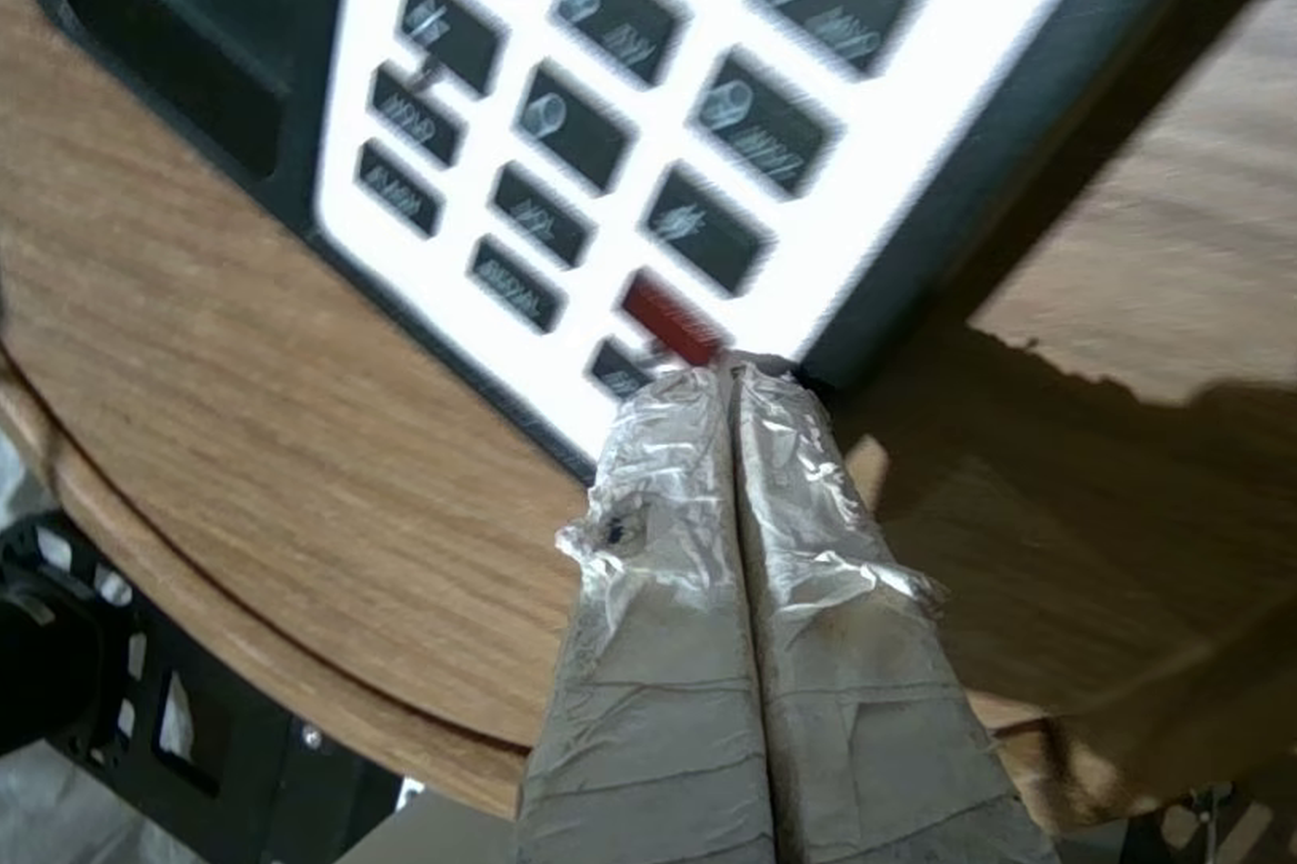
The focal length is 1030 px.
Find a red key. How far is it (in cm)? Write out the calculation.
Location: (655, 308)
Edges: (628, 288), (714, 354)
Size in pixels = sqrt((714 - 628)^2 + (354 - 288)^2) = 108 px
Actual size ≈ 1.3 cm
Distance from the camera = focal length * actual size / size in pixels = 1030 * 1.3 / 108 = 12.4 cm
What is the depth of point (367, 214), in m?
0.14
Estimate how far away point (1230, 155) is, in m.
0.12
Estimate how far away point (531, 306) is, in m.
0.13
